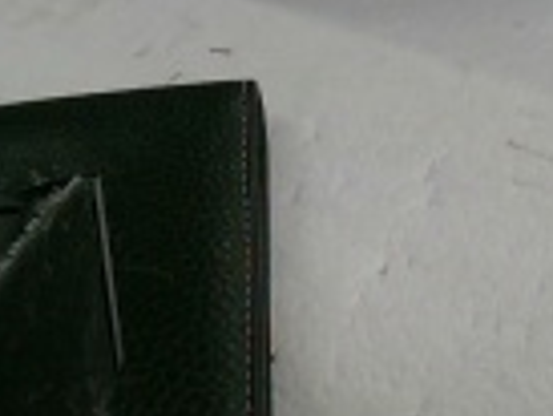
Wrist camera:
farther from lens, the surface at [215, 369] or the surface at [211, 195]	surface at [211, 195]
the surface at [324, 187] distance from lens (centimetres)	18.6
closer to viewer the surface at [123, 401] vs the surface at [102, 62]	surface at [123, 401]
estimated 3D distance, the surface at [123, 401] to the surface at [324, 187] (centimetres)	6.8
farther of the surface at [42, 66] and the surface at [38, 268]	surface at [42, 66]
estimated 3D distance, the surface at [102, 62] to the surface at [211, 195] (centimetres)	7.8
